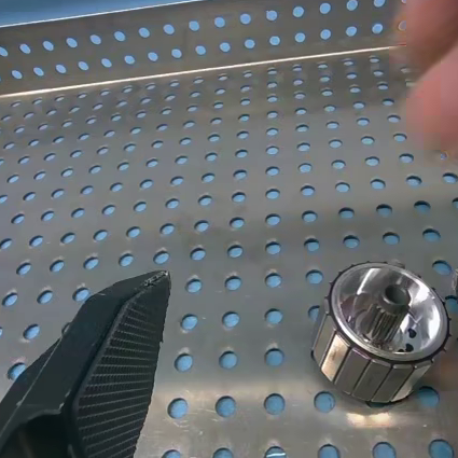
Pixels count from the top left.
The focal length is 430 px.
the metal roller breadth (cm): 3.4
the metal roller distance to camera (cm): 12.1
